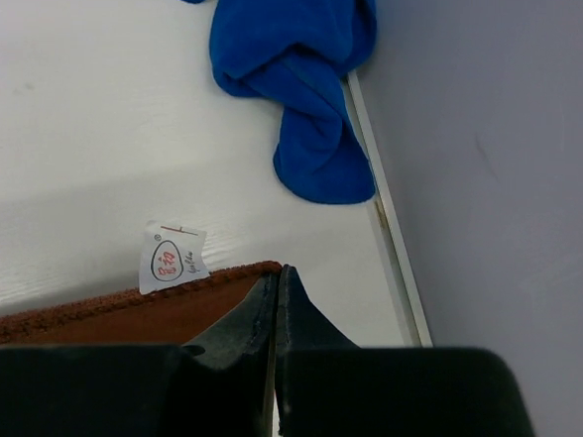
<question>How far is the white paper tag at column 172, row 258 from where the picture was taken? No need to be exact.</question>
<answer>10 in</answer>
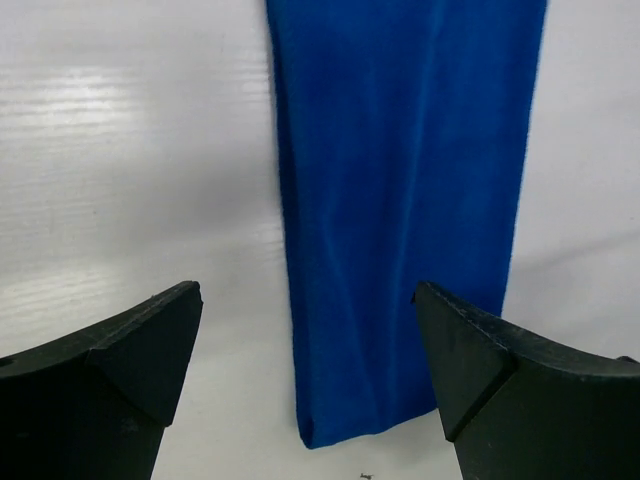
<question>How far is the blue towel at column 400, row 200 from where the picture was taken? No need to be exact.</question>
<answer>9 in</answer>
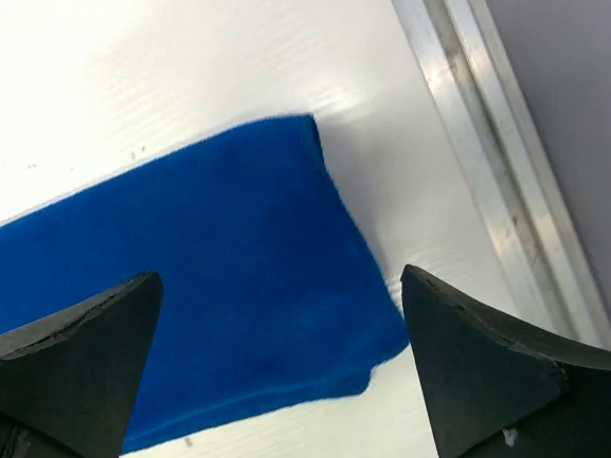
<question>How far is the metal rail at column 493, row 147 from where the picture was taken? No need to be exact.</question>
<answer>8 in</answer>
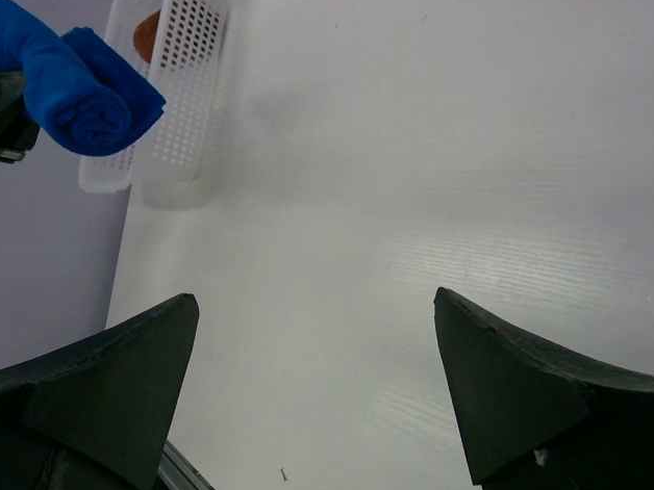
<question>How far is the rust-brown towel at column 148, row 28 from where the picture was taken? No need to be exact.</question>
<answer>26 in</answer>
